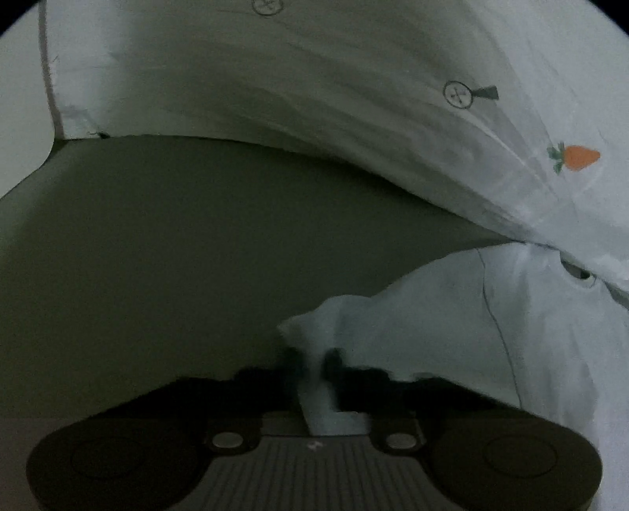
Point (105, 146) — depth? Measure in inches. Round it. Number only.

13

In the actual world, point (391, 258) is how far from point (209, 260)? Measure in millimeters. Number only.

168

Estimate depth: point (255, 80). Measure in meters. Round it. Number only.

0.28

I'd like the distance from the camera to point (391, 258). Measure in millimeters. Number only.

278

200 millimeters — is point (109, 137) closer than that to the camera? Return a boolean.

false

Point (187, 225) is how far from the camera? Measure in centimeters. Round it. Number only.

26

